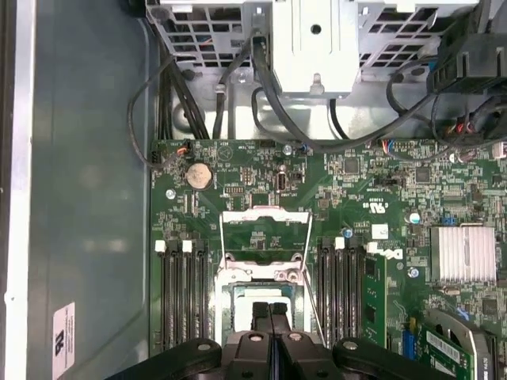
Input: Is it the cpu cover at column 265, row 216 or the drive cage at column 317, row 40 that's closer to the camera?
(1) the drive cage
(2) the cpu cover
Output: 1
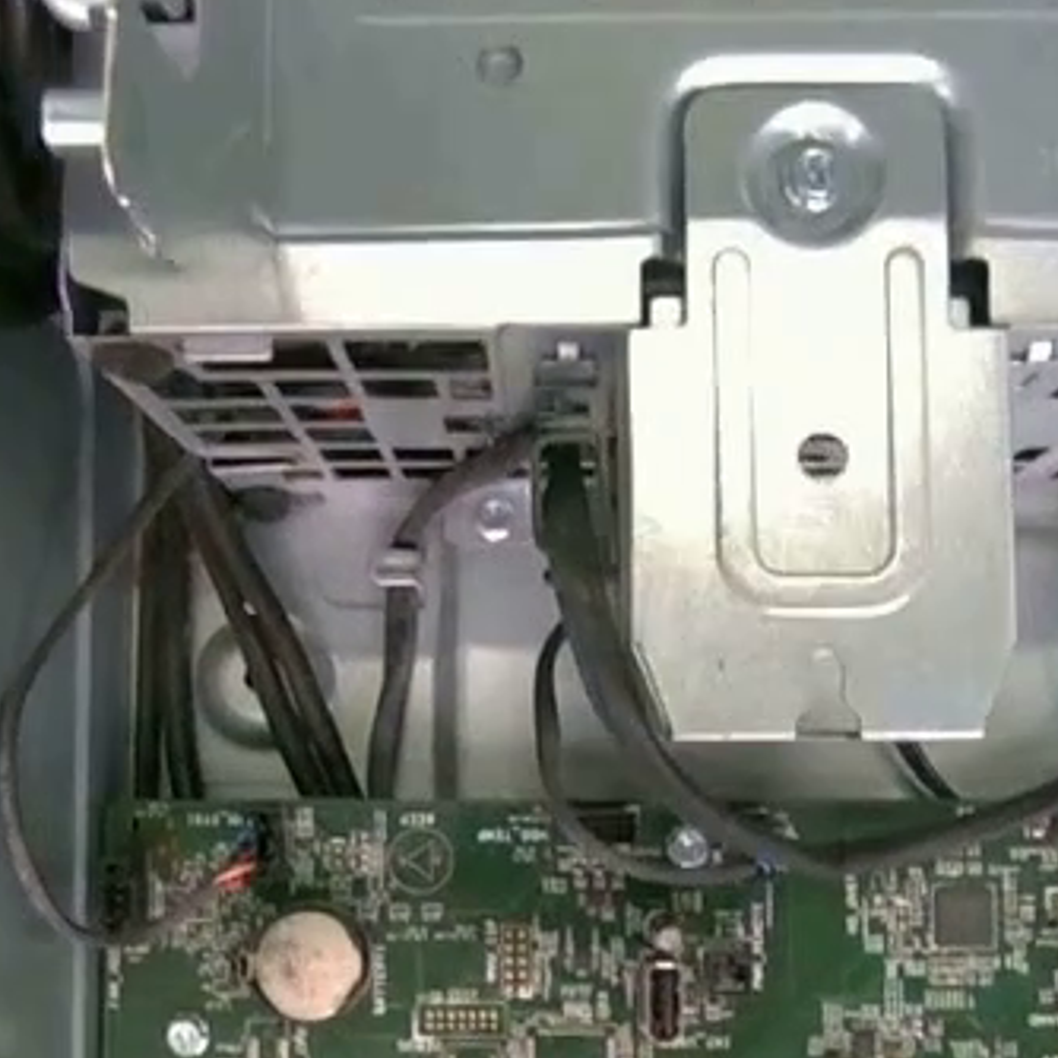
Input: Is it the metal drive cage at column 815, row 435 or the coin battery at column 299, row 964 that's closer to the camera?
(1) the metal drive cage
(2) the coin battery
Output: 1
